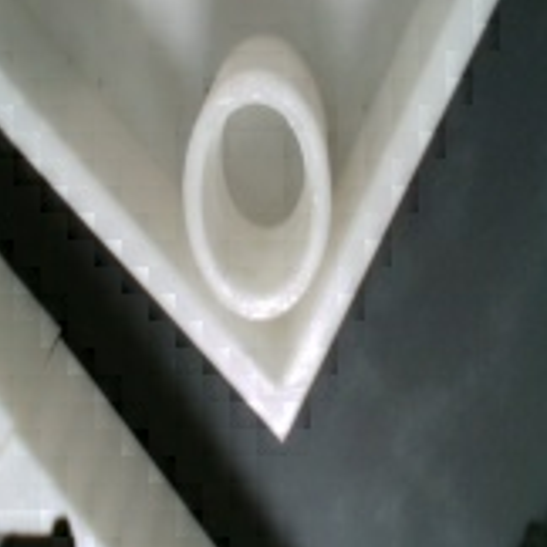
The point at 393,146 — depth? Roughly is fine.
12cm.
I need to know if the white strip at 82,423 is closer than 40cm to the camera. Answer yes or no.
Yes.
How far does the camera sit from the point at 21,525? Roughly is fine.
14cm.
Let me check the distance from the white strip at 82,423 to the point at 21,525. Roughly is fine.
2cm.
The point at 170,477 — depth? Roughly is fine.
17cm.
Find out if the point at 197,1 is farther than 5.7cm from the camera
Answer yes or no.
Yes.
